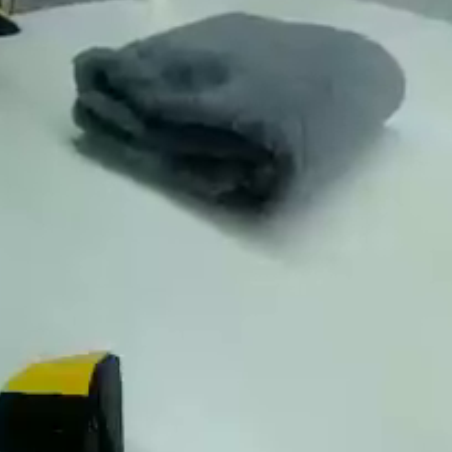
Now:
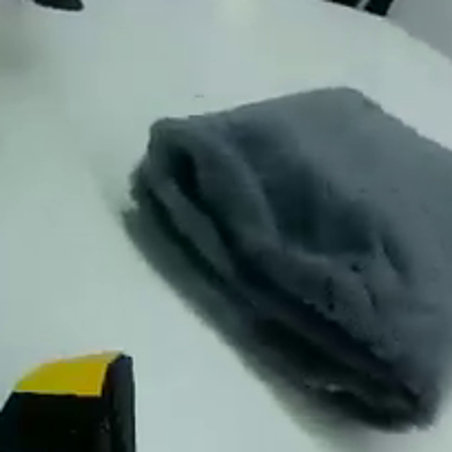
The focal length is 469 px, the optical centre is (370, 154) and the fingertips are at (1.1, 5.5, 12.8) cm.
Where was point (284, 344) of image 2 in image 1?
[188, 163]
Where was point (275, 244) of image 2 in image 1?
[168, 97]
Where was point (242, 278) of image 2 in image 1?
[150, 130]
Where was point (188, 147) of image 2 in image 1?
[100, 65]
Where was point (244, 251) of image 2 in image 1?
[148, 111]
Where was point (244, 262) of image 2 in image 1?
[150, 120]
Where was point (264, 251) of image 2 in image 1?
[162, 106]
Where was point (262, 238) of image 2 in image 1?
[157, 95]
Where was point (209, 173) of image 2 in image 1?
[116, 73]
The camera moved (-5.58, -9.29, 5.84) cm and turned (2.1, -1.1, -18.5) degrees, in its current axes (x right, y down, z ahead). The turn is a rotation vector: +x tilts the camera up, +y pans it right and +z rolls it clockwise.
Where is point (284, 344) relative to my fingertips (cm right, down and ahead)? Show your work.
In image 1: (188, 163)
Lens distortion: too large to triangulate
Depth ≈ 18.6 cm
Right of the camera ≈ -3.7 cm
Down from the camera ≈ 8.1 cm
Offset = (right, down, depth) - fingertips = (-3.7, 8.1, 18.6) - (1.1, 5.5, 12.8) = (-4.8, 2.6, 5.8) cm
Between the fingers? no
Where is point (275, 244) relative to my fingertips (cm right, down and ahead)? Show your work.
In image 1: (168, 97)
Lens distortion: too large to triangulate
Depth ≈ 18.4 cm
Right of the camera = (x - centre x) · depth / focal length = (275 - 370) · 18.4 / 469 = -3.7 cm
Down from the camera = (y - centre y) · depth / focal length = (244 - 154) · 18.4 / 469 = 3.5 cm
Offset = (right, down, depth) - fingertips = (-3.7, 3.5, 18.4) - (1.1, 5.5, 12.8) = (-4.8, -2.0, 5.6) cm
Between the fingers? no
